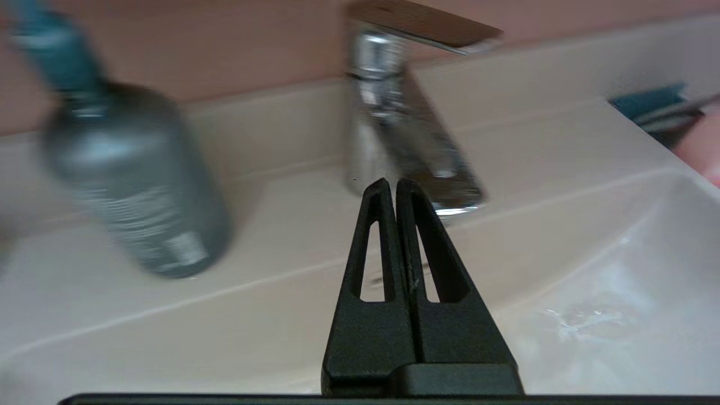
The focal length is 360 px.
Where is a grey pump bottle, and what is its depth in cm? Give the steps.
Position in the image: (135, 180)
Endpoints: (58, 180), (154, 91)
Size in pixels = sqrt((154 - 58)^2 + (180 - 91)^2) = 131 px
True size ≈ 7.2 cm
Depth = focal length * true size / size in pixels = 360 * 7.2 / 131 = 19.8 cm
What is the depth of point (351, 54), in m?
0.24
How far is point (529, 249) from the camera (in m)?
0.37
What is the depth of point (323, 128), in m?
0.35
